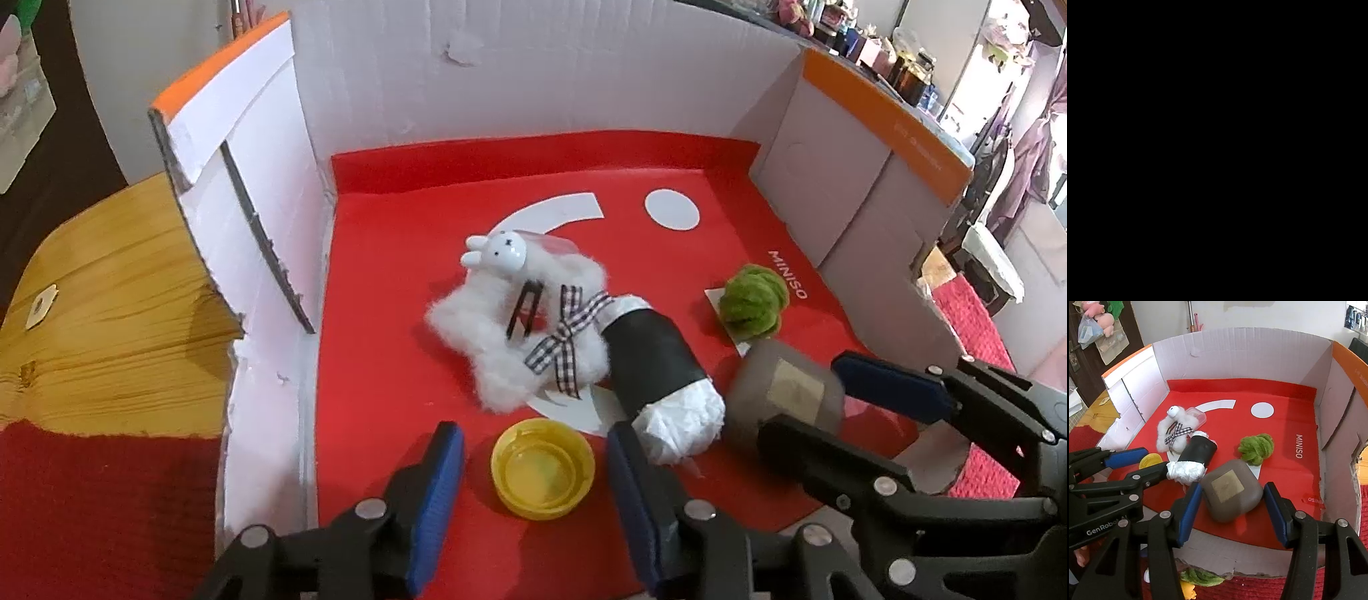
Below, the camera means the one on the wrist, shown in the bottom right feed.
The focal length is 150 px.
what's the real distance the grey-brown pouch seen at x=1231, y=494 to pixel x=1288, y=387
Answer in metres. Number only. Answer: 0.17
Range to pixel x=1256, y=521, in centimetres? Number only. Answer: 12
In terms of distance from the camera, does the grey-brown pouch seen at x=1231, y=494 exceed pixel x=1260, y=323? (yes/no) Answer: No
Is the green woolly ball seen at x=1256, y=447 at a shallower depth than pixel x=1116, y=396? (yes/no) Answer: Yes
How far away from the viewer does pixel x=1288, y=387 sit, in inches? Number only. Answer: 7
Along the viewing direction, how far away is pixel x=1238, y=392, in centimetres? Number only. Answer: 22
